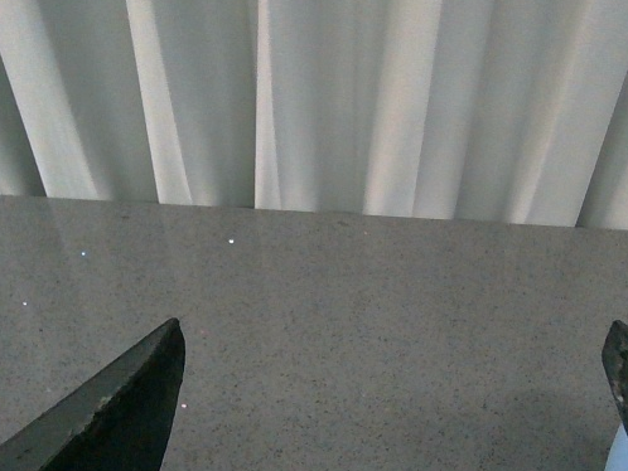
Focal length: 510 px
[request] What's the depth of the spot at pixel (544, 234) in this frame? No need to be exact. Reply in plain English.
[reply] I'd say 65 cm.
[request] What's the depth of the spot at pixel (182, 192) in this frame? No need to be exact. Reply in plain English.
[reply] I'd say 69 cm.
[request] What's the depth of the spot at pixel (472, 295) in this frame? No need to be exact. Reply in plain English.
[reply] I'd say 54 cm.
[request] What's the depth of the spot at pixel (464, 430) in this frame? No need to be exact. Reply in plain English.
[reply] I'd say 39 cm.
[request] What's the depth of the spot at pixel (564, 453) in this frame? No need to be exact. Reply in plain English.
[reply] I'd say 37 cm.
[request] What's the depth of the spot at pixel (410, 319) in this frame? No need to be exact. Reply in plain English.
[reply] I'd say 50 cm.
